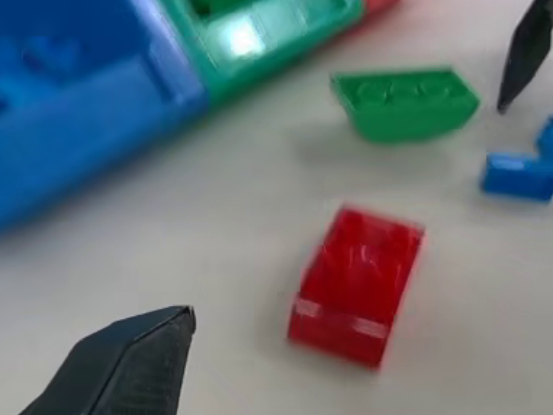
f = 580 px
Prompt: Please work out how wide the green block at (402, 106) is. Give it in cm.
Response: 3.2 cm

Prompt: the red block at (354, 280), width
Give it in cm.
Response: 3.1 cm

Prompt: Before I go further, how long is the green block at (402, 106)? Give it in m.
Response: 0.059 m

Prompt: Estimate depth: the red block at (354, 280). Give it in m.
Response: 0.183 m

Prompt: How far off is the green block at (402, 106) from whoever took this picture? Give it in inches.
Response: 9.7 in

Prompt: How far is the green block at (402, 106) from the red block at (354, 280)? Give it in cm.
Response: 10.1 cm

